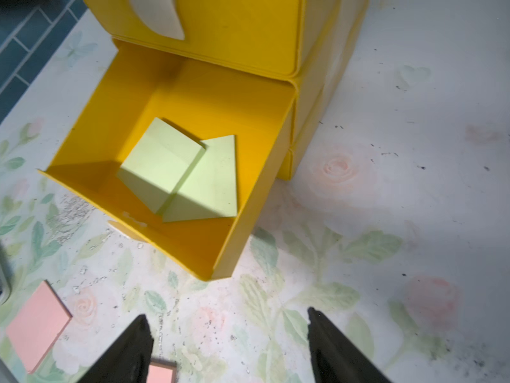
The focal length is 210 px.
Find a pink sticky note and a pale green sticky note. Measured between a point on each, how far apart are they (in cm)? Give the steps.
Pink sticky note: pixel (39, 323), depth ≈ 29.5 cm
Pale green sticky note: pixel (160, 162), depth ≈ 22.5 cm
Gap across the image ≈ 27.1 cm
Depth gap = 29.5 - 22.5 = 7.0 cm
Total distance = sqrt(gap across the image^2 + depth gap^2) = sqrt(27.1^2 + 7.0^2) = 28.0 cm
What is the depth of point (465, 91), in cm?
25.8
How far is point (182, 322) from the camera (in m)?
0.252
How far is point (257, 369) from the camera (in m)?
0.219
